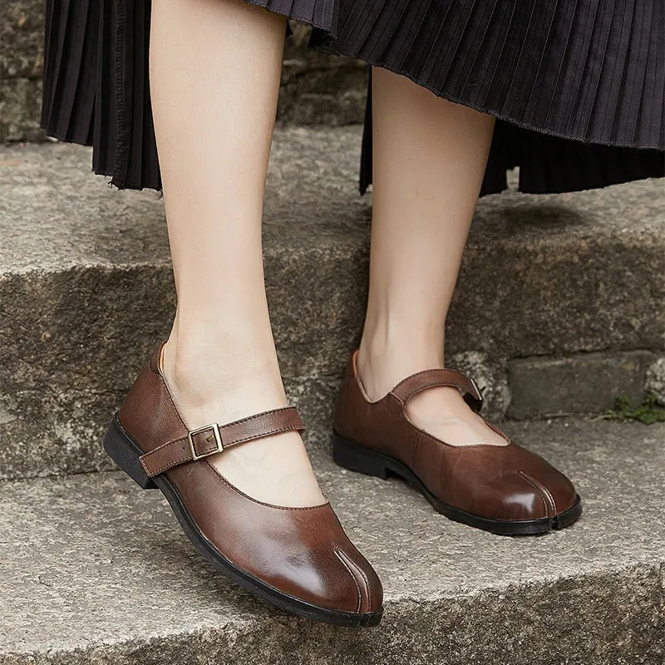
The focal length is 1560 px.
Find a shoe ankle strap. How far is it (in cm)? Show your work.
Pixel: (220, 438)
Endpoints: (142, 463), (298, 413)
Size in the image = √((298 − 142)² + (463 − 413)²) = 164 px
Physical size ≈ 11.2 cm
Distance = focal length × physical size / size in the image = 1560 × 11.2 / 164 = 106.5 cm
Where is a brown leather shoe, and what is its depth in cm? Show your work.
Pixel: (238, 519)
Endpoints: (124, 402), (373, 624)
Size in the image = √((373 − 124)² + (624 − 402)²) = 334 px
Physical size ≈ 22.4 cm
Distance = focal length × physical size / size in the image = 1560 × 22.4 / 334 = 104.6 cm
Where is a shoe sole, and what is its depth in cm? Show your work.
Pixel: (209, 550)
Endpoints: (104, 445), (373, 625)
Size in the image = √((373 − 104)² + (625 − 445)²) = 324 px
Physical size ≈ 21.9 cm
Distance = focal length × physical size / size in the image = 1560 × 21.9 / 324 = 105.4 cm
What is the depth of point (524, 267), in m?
1.369
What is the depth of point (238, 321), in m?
1.068
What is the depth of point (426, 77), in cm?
113.0
